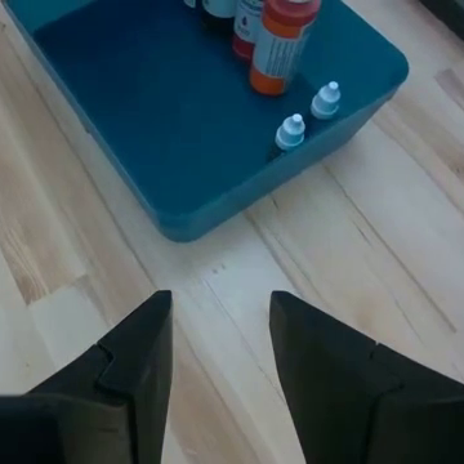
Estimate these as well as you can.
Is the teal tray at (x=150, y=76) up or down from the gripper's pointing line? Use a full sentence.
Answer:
To aim directly at the teal tray at (x=150, y=76), the end effector must shift, in its own frame, up.
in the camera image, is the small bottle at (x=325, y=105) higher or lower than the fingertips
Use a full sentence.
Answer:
The small bottle at (x=325, y=105) is higher in the camera image.
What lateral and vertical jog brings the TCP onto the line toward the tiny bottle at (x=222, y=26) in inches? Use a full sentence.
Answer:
Relative to where the gripper currently aims, the tiny bottle at (x=222, y=26) lies 0.9 in to the right and 3.8 in up.
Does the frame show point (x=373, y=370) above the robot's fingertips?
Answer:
No.
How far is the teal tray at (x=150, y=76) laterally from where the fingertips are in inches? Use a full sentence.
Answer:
The horizontal offset in the image from the tool tip to the teal tray at (x=150, y=76) is 1.4 in to the left.
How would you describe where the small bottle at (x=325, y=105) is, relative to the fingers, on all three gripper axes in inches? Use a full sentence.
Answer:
In gripper coordinates, the offset from the fingertips to the small bottle at (x=325, y=105) is 3.3 in to the right, 1.5 in up and 7.7 in forward.
